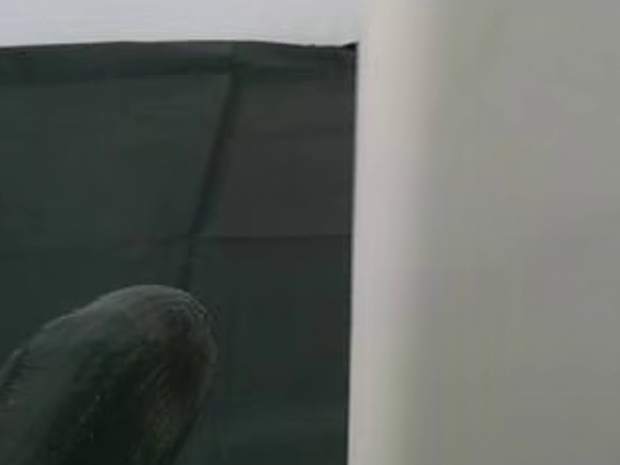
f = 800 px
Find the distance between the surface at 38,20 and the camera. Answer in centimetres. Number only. 56.9
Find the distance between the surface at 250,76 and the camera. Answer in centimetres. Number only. 49.5
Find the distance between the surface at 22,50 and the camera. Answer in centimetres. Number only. 56.8
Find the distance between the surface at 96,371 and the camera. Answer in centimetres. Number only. 7.3
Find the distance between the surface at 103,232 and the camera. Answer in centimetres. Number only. 32.1
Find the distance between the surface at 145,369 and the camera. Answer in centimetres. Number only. 7.7
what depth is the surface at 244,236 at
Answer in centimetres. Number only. 30.9
